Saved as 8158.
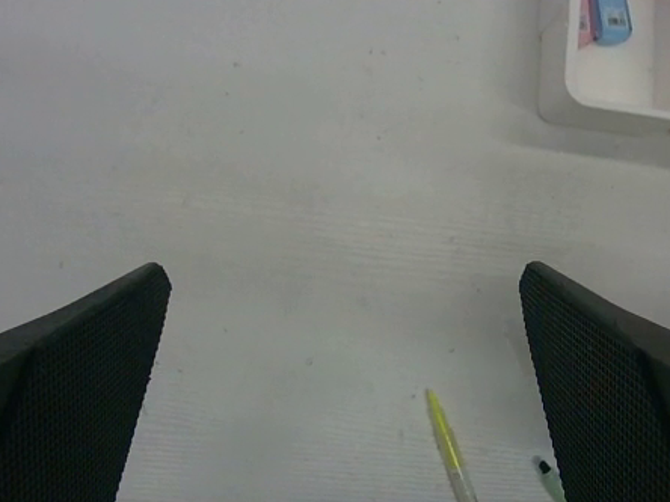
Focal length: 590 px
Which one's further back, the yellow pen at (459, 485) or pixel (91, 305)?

the yellow pen at (459, 485)

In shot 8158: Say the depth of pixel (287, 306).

35.3 cm

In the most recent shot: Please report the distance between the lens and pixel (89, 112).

35.8 cm

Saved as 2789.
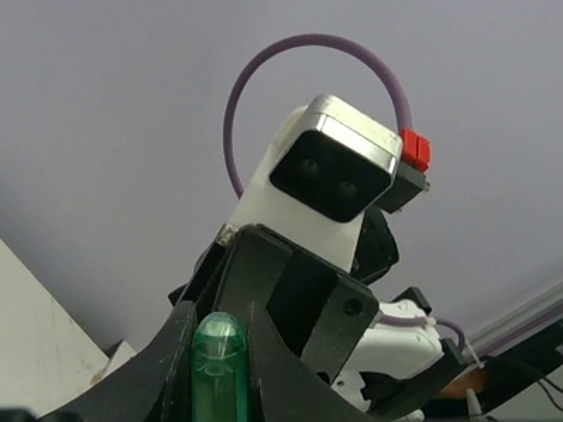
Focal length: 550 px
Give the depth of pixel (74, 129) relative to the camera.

73.6 cm

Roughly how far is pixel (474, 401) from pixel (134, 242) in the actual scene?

69.4 cm

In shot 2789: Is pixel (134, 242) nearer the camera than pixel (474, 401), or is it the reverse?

pixel (134, 242)

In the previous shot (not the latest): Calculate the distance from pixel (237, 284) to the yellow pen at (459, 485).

17.5 cm

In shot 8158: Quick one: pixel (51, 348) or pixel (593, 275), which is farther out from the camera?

pixel (593, 275)

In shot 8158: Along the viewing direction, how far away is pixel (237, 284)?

35.3 cm

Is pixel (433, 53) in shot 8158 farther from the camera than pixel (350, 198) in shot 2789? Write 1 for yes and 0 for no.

1

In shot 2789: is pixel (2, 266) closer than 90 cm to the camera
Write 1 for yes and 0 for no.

1

